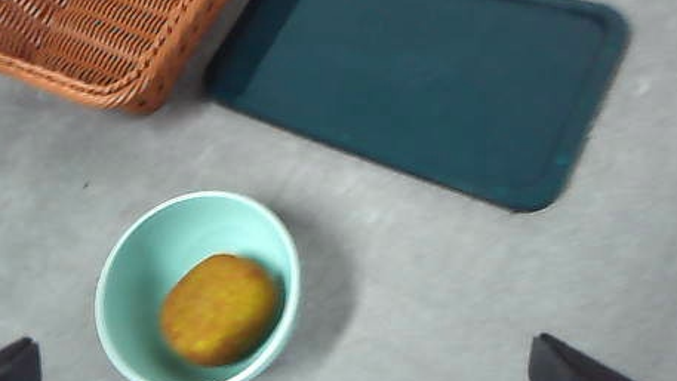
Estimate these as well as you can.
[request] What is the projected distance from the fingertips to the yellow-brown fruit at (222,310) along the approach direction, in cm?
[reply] 22.4 centimetres
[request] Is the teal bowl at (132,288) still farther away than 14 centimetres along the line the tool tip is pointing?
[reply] yes
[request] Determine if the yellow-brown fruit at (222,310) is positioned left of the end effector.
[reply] yes
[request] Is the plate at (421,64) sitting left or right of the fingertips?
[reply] right
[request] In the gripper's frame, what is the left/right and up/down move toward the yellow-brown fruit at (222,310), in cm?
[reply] left 3.5 centimetres / down 12.4 centimetres
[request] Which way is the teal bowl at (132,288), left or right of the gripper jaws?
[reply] left
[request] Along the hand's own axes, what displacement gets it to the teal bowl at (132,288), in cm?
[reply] left 9.3 centimetres / down 12.8 centimetres / forward 25.7 centimetres
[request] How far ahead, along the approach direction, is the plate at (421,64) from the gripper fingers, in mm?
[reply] 363 millimetres
